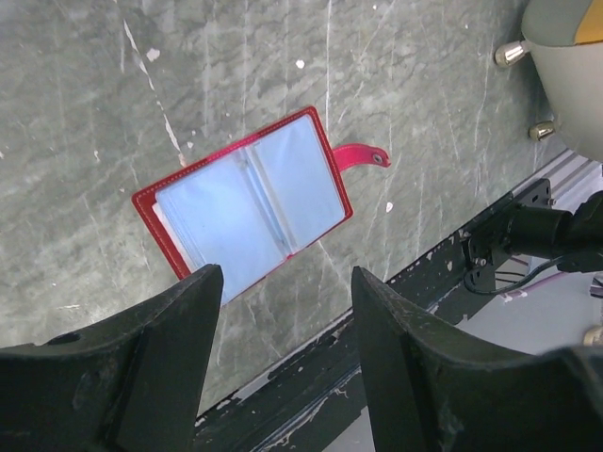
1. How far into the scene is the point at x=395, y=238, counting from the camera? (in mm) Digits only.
381
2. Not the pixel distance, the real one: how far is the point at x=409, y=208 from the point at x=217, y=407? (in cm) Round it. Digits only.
26
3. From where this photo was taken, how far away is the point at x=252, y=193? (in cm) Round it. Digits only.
27
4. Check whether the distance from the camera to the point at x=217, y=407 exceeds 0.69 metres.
No.
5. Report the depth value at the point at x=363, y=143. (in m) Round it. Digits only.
0.34
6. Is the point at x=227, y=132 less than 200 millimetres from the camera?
No.
